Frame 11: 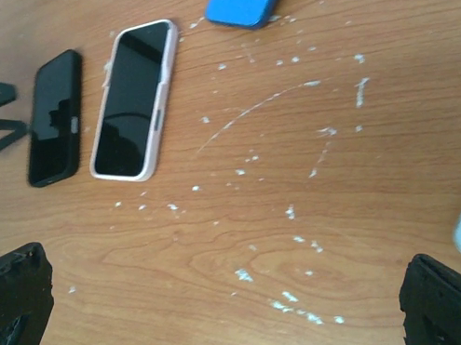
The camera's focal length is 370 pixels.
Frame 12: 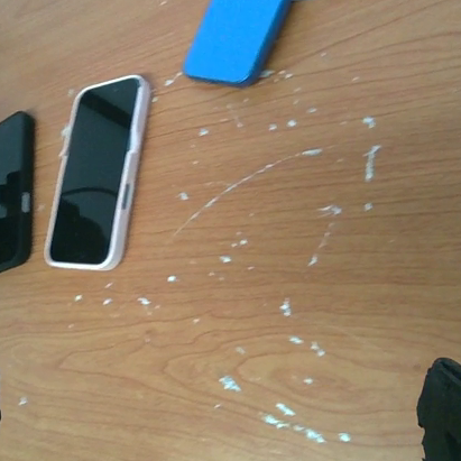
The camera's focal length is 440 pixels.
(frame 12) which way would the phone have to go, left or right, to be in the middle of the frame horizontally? Right.
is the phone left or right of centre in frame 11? Left.
